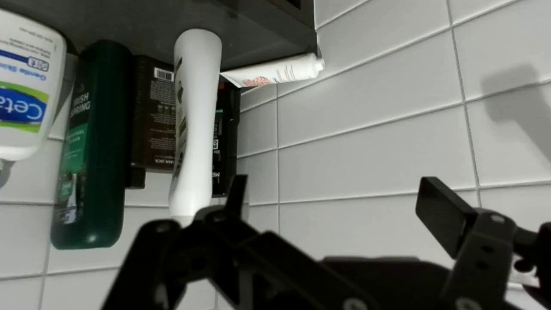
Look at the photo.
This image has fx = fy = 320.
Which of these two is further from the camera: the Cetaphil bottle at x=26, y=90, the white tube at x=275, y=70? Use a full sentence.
Between the Cetaphil bottle at x=26, y=90 and the white tube at x=275, y=70, the one lying at greater depth is the white tube.
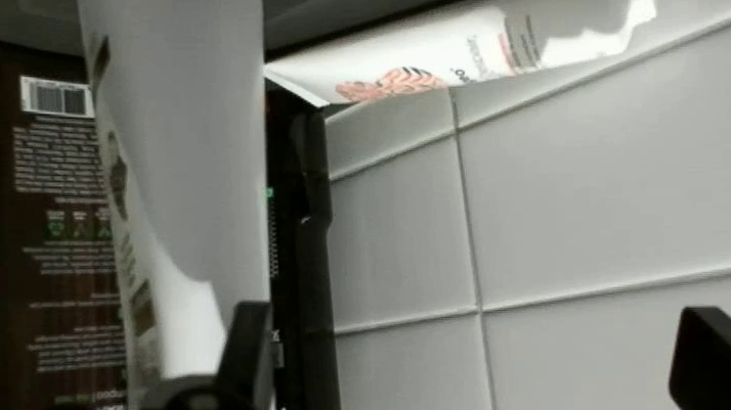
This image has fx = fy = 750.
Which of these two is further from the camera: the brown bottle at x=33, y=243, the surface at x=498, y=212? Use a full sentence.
Between the brown bottle at x=33, y=243 and the surface at x=498, y=212, the one lying at greater depth is the surface at x=498, y=212.
